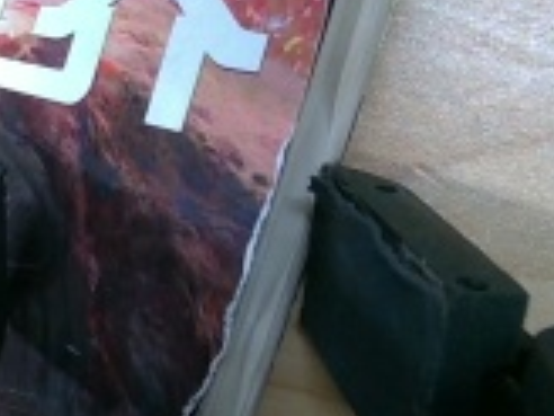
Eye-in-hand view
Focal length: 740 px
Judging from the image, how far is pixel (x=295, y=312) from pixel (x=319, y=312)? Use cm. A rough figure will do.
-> 1 centimetre
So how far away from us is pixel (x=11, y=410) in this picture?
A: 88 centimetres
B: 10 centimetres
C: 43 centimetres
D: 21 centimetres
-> B
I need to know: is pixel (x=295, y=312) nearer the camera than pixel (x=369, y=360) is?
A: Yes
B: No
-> B
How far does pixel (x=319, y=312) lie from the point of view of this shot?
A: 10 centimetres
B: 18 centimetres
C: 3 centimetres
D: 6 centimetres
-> A
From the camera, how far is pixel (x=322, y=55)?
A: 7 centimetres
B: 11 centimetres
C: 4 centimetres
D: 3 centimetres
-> B
